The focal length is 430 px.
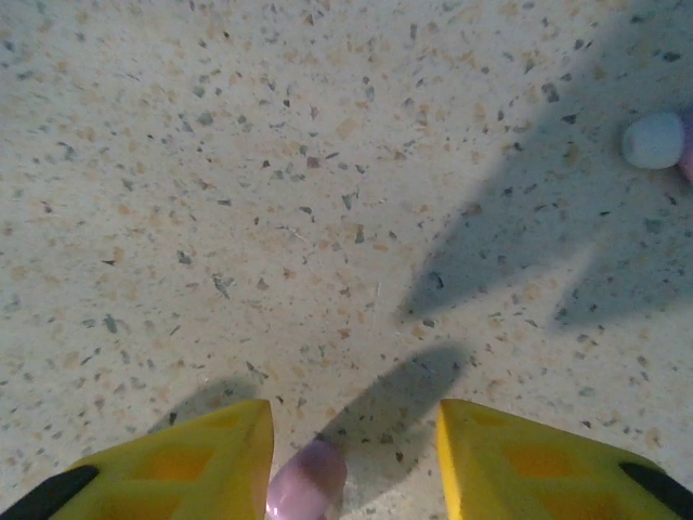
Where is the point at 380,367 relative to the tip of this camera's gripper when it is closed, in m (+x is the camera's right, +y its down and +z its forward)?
(0.007, -0.009, 0.013)

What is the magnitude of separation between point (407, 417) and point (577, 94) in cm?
8.8

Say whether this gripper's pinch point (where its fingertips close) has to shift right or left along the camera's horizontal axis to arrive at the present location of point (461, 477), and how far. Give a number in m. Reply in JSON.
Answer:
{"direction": "right", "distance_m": 0.019}

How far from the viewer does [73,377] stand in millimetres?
111

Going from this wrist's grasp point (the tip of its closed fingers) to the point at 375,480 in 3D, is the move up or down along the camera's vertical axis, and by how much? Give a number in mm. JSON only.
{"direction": "down", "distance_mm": 21}

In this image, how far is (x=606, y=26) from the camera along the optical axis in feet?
0.32

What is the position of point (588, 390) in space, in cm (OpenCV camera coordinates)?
(5.9, 3.1, 10.4)

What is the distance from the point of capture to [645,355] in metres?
0.10

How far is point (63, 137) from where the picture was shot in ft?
0.35

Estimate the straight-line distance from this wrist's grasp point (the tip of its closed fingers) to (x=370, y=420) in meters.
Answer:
0.02

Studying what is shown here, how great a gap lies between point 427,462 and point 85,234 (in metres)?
0.10

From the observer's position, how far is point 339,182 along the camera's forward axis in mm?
104

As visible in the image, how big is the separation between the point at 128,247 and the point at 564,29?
0.391 ft

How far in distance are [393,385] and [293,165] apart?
6.0cm

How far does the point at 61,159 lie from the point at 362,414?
10.1 centimetres

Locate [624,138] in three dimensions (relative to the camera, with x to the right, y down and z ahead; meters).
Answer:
(0.065, -0.030, 0.098)

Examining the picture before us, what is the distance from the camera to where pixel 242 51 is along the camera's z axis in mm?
104

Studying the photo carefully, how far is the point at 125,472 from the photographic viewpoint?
0.206 feet

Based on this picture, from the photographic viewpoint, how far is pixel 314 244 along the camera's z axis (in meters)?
0.10

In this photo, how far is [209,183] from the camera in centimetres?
10.6

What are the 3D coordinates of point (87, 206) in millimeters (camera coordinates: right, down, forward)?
(-67, -15, 108)

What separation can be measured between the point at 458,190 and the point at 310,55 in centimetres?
4.9
